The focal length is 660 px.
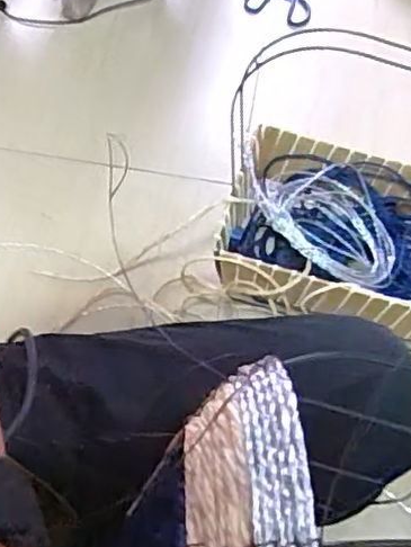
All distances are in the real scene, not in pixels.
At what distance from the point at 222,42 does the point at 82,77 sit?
27.8cm

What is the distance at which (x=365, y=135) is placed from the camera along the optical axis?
0.892m

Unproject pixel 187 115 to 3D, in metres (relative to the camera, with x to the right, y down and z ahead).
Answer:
(-0.033, -0.297, 1.222)

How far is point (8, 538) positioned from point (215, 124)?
42.57 inches

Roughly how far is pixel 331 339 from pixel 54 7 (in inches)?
41.31

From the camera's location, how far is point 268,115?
91.0 cm

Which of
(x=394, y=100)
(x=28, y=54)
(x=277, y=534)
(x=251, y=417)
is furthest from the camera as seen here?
(x=28, y=54)

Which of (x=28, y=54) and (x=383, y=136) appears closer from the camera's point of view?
(x=383, y=136)

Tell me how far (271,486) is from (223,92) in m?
1.069

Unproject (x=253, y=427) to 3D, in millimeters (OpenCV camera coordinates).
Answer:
(18, 55, 248)

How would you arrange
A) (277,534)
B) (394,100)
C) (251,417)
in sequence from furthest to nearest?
1. (394,100)
2. (251,417)
3. (277,534)

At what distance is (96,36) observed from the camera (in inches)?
48.80

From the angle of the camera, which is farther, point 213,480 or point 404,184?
point 404,184

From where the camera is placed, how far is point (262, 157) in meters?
0.958

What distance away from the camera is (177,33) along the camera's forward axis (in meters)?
1.257

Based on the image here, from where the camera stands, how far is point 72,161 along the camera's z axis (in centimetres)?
104.3

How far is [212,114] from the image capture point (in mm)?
1217

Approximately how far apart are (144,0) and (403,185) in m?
0.669

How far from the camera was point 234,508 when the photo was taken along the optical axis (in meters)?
0.232

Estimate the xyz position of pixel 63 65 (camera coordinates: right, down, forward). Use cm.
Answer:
(-26.6, -39.2, 123.4)

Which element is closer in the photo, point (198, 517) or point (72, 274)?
point (198, 517)

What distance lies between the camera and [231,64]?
1.246m

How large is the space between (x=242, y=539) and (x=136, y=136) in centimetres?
104.5
